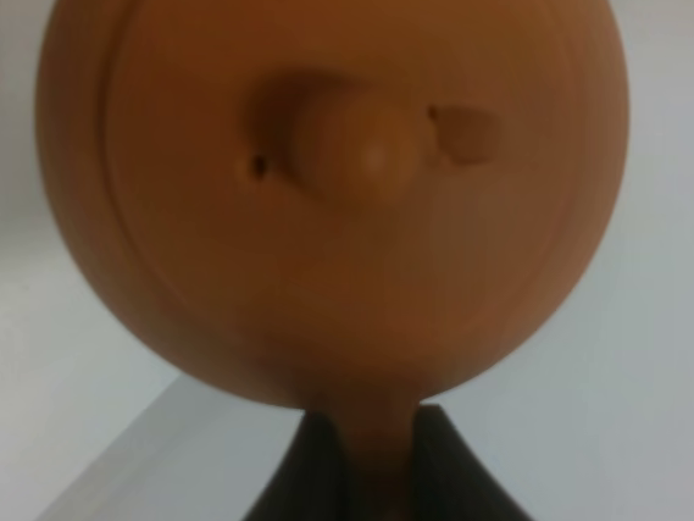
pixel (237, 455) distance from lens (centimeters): 41.7
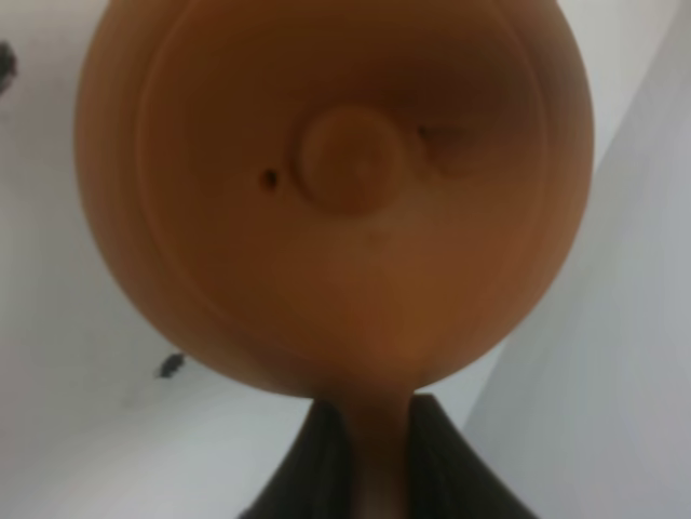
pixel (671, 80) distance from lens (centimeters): 38.9
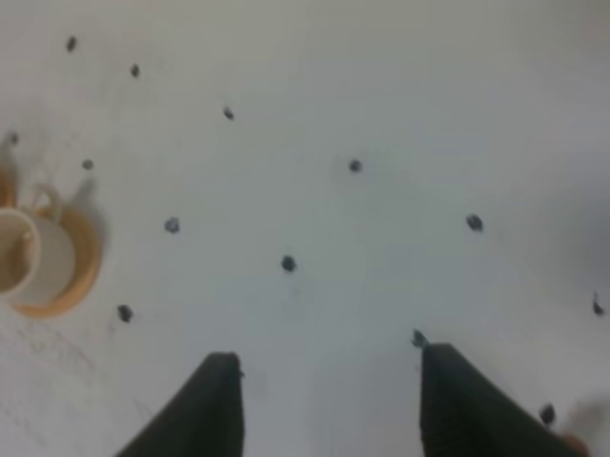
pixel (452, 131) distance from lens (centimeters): 34.1
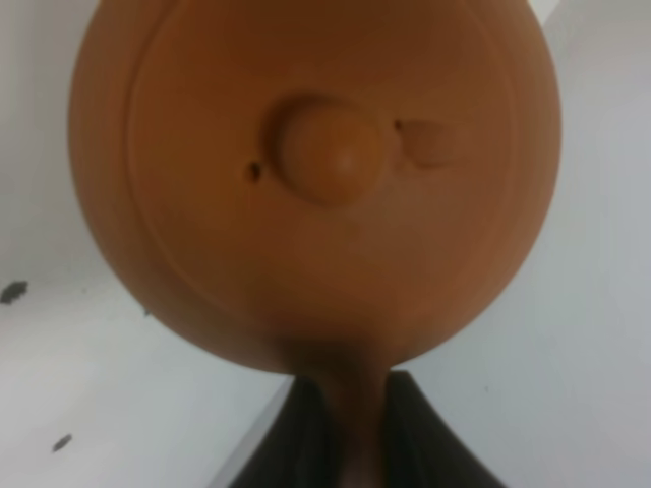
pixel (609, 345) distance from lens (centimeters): 41.1
